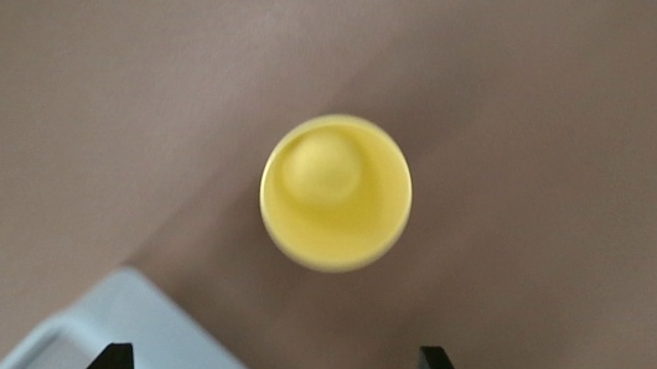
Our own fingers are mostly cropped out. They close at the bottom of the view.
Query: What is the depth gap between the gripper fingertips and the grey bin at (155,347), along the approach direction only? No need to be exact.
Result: 94 mm
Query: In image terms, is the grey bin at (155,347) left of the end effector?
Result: Yes
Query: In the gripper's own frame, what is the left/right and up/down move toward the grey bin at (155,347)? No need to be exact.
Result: Left 74 mm; down 42 mm
